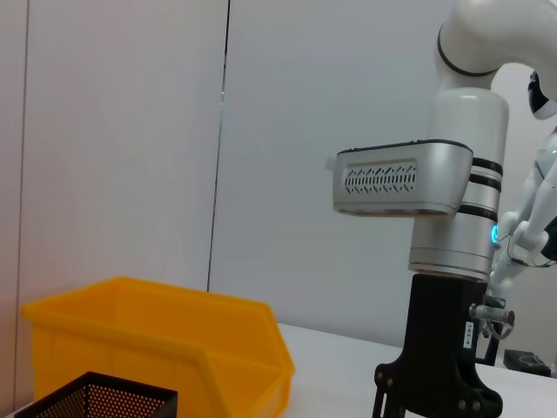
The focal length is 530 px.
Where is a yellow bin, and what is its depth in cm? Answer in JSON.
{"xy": [118, 311], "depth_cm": 58.2}
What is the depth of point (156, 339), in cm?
42.2
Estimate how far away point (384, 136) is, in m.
0.802
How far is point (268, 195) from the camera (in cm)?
86.1
